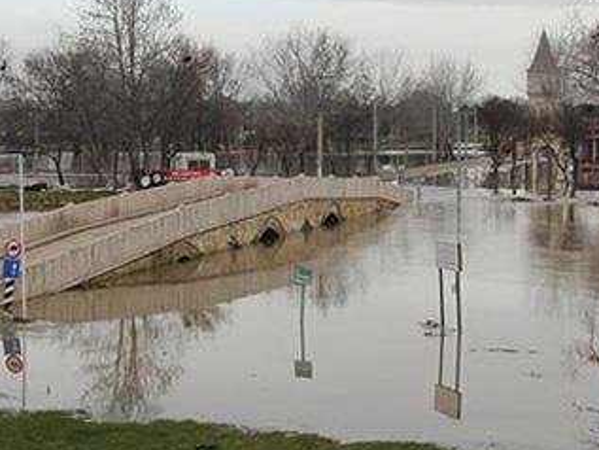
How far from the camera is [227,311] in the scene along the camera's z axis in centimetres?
2790

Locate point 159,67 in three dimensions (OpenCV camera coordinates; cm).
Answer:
(-888, -1001, 7615)

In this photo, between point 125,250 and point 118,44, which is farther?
point 118,44

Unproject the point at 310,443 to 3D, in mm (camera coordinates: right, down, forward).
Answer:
(124, 2439, 13491)

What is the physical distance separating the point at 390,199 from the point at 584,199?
17.2m

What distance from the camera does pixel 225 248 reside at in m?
42.0

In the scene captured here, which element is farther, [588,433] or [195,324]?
[195,324]

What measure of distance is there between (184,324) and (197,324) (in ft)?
0.93

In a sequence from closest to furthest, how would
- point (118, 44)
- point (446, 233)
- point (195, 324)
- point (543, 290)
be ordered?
point (195, 324) → point (543, 290) → point (446, 233) → point (118, 44)

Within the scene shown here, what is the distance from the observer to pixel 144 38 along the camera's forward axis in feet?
232

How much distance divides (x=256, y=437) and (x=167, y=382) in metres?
4.84

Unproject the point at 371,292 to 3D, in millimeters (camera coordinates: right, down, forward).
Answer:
(1871, 1756, 31689)

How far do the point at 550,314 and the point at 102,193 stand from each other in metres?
42.8

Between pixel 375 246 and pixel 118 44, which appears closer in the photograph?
pixel 375 246

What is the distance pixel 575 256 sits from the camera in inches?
1634

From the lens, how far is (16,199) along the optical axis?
200ft

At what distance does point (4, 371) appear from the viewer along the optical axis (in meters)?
18.7

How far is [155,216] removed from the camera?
4077 centimetres

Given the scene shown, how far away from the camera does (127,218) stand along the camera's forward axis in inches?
1653

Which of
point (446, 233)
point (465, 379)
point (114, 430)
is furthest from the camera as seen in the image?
point (446, 233)

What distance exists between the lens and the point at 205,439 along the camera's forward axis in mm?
13552

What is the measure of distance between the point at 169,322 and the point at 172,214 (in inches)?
466

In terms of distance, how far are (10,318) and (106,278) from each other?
26.2ft
